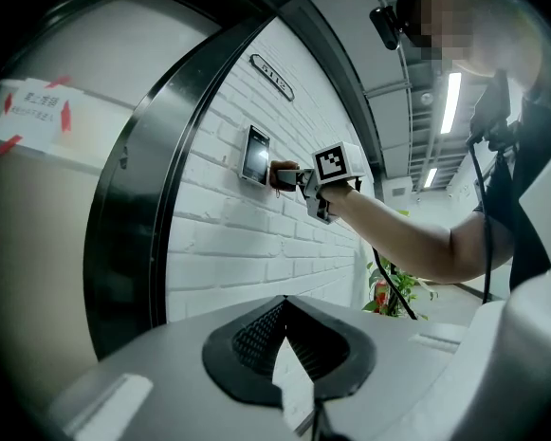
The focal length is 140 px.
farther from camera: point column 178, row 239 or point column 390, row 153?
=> point column 390, row 153
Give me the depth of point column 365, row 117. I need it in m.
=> 1.965
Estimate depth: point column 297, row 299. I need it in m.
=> 0.094
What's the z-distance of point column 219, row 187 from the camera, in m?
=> 0.292
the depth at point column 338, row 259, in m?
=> 0.764
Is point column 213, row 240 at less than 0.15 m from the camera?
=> no
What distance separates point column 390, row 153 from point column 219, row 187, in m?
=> 3.778
